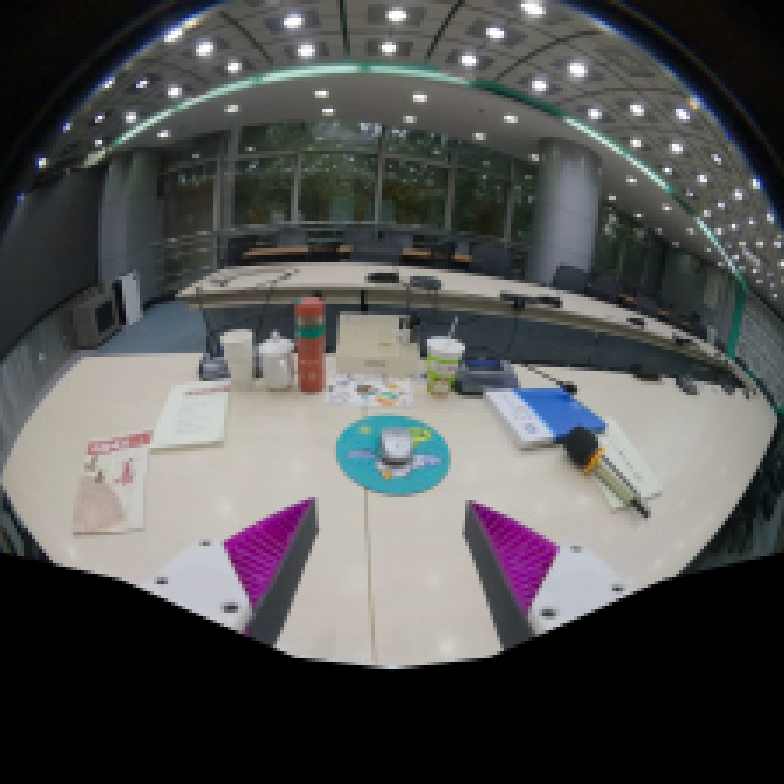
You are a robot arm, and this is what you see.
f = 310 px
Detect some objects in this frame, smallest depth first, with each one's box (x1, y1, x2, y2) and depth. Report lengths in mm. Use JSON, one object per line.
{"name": "black microphone", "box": [564, 427, 651, 518], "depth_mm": 542}
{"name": "white computer mouse", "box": [378, 427, 413, 466], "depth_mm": 551}
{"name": "round teal mouse pad", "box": [336, 416, 452, 497], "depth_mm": 572}
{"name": "white booklet", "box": [150, 382, 231, 452], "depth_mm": 589}
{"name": "white booklet", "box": [592, 420, 662, 511], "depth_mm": 613}
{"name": "red bottle", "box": [294, 298, 326, 392], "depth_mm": 630}
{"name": "white paper cup", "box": [220, 329, 256, 392], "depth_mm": 637}
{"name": "white lidded mug", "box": [259, 332, 294, 392], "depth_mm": 658}
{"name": "white paper cup", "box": [427, 336, 466, 396], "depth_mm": 680}
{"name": "sticker sheet", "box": [326, 374, 413, 410], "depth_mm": 751}
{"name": "beige box", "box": [336, 312, 420, 378], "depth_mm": 836}

